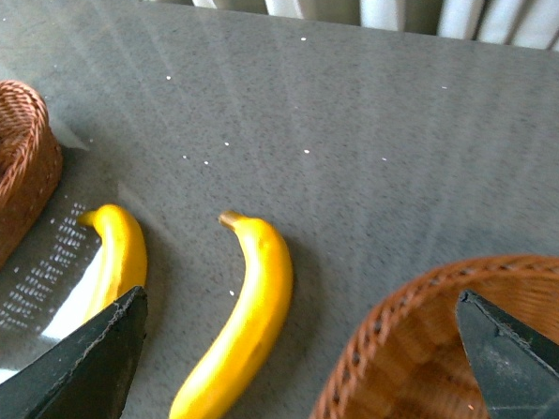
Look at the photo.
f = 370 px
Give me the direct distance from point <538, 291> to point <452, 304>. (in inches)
About 2.1 in

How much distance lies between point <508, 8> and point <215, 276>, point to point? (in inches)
About 15.7 in

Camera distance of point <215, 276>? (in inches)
About 13.8 in

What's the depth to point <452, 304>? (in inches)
About 9.9 in

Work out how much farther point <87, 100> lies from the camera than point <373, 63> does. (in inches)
About 2.7 in

